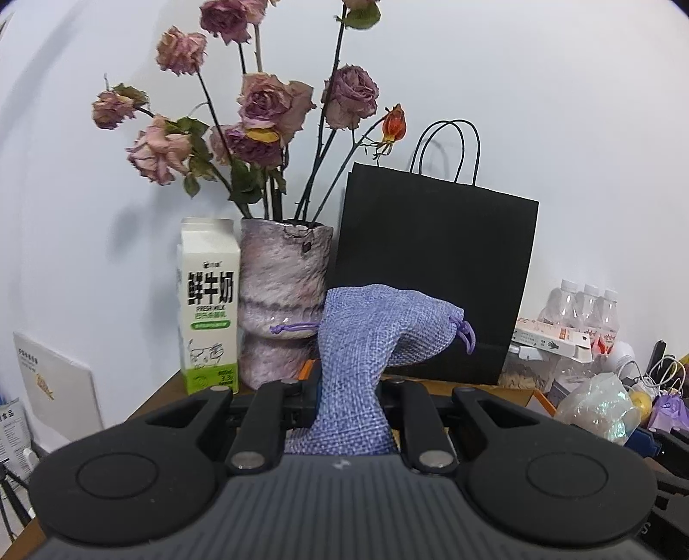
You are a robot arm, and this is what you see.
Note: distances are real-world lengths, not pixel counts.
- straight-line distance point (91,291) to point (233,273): 45 centimeters.
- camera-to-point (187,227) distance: 36 centimeters.
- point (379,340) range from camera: 13 centimeters.
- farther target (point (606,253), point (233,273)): Point (606,253).
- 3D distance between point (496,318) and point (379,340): 32 centimeters.
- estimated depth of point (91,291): 54 centimeters.
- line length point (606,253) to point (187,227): 71 centimeters.
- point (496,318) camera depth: 39 centimeters.
